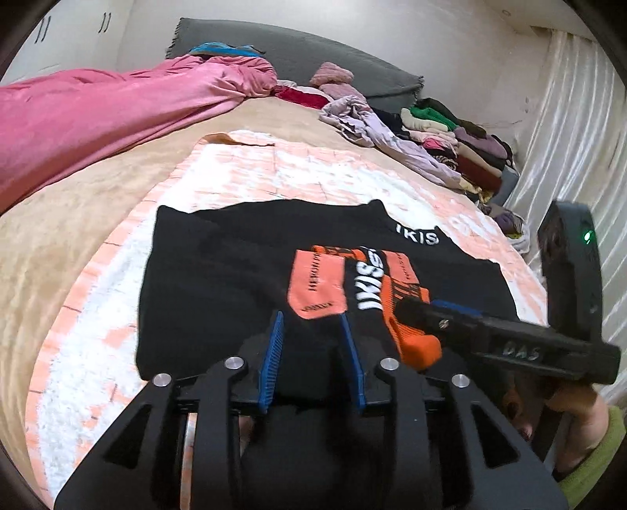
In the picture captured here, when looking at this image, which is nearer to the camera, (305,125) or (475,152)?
(305,125)

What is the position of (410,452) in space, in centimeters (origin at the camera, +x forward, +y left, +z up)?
(4.0, -2.4, -4.6)

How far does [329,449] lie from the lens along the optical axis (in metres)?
0.100

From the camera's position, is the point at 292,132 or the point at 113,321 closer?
the point at 113,321

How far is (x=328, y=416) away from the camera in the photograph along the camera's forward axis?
0.115 m

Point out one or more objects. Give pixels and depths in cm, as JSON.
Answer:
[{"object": "black sweater", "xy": [220, 283], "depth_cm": 16.1}]

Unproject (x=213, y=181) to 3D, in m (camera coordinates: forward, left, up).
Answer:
(0.295, 0.132, 0.104)

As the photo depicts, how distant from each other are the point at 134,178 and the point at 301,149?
0.372 meters

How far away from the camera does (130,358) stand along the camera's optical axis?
0.370ft

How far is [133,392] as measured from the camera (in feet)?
0.319

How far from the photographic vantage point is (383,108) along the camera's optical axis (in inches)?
64.53

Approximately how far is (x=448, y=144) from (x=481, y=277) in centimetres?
155.7

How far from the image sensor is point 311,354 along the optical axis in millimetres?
139

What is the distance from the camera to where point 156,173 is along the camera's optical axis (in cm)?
27.6

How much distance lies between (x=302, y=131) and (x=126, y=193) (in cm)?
60.7

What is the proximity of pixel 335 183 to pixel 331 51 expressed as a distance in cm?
178.3

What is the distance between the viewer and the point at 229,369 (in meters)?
0.072

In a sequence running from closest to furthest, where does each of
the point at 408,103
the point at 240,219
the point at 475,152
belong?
the point at 240,219 < the point at 475,152 < the point at 408,103
